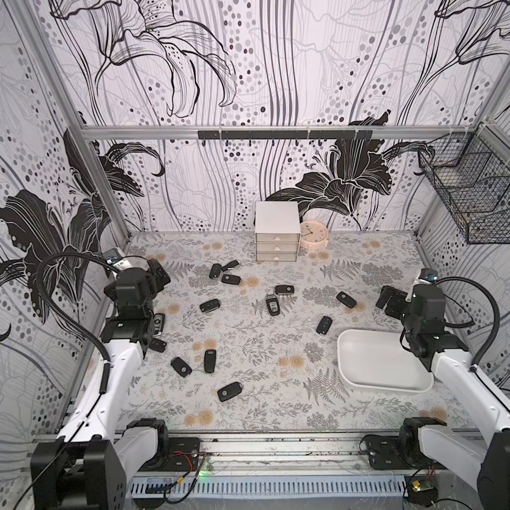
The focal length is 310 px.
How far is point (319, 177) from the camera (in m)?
1.088
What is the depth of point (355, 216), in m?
1.219
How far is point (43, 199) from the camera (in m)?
0.791
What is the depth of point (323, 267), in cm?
112.2
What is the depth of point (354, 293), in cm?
105.3
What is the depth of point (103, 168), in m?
1.045
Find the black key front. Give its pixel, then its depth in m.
(227, 392), 0.834 m
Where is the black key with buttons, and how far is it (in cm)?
(214, 304), 101.9 cm
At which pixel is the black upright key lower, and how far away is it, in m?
(210, 355), 0.903 m
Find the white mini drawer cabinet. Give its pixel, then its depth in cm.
(277, 222), 106.9 cm
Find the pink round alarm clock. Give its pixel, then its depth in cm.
(313, 233), 119.8 cm
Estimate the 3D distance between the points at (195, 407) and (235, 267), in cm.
48.8
